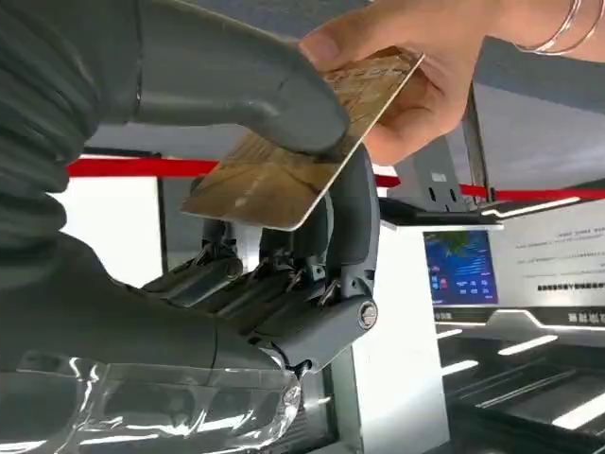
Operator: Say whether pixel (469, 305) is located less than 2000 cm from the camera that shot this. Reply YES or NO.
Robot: YES.
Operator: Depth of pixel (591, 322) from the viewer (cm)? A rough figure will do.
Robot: Approximately 552 cm.
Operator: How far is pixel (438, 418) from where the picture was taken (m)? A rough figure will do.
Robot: Approximately 3.55 m.
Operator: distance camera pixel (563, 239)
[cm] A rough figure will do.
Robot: Approximately 593 cm.
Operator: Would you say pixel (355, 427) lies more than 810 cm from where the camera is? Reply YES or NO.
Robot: NO.
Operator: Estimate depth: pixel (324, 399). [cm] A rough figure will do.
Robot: Approximately 361 cm.
